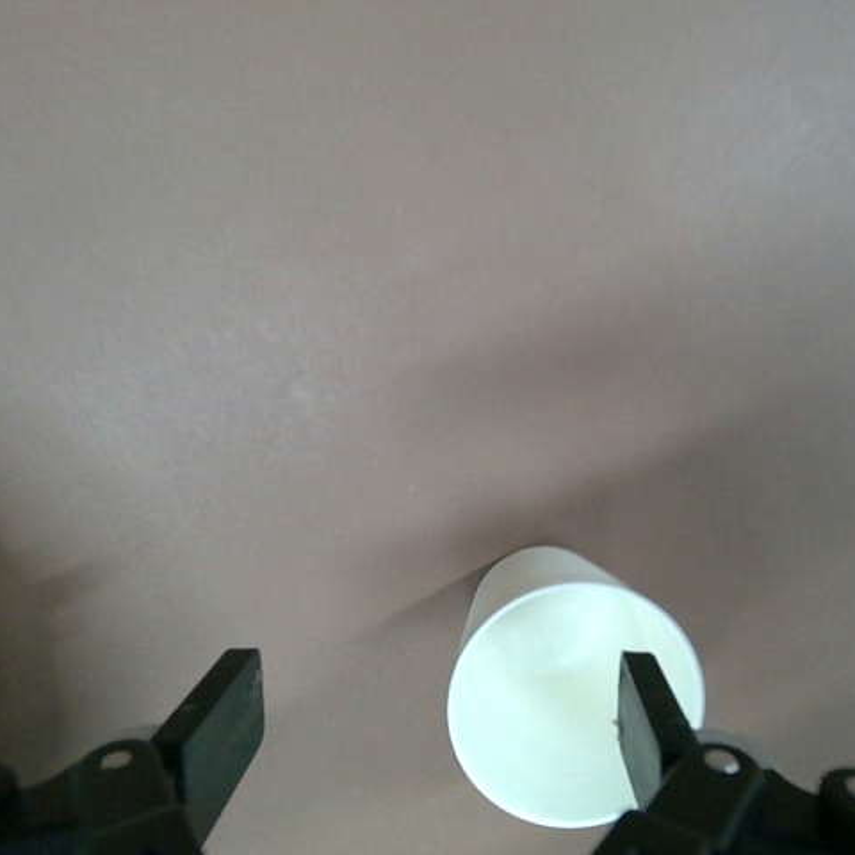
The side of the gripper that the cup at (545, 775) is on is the right.
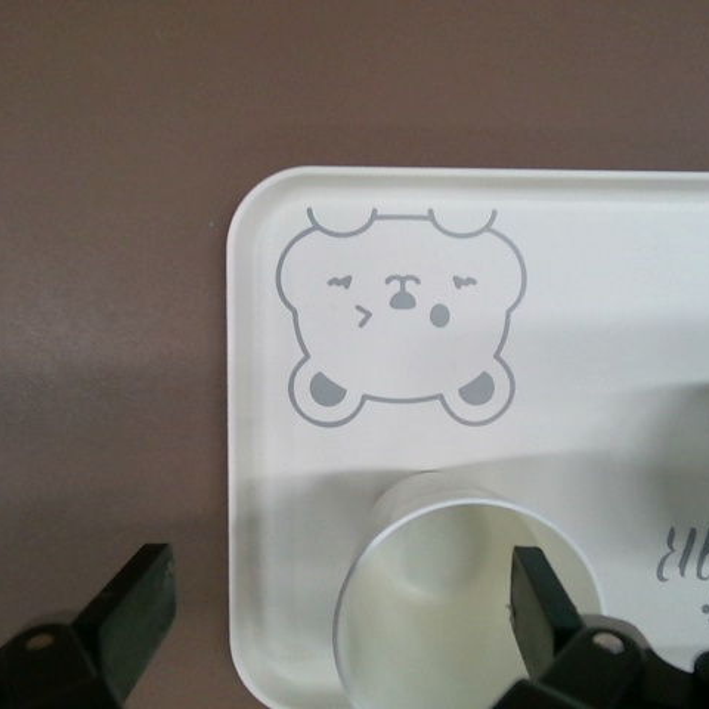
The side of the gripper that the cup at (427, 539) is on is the right.
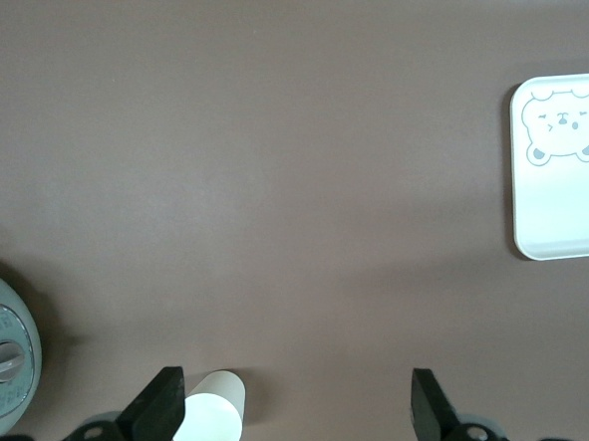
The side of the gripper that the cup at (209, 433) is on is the left.
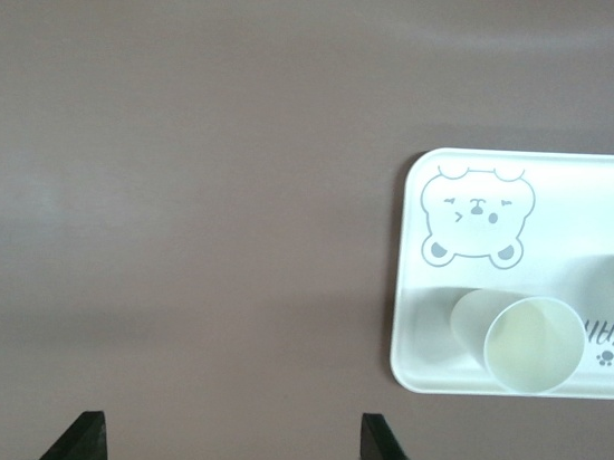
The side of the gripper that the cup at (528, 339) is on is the right.
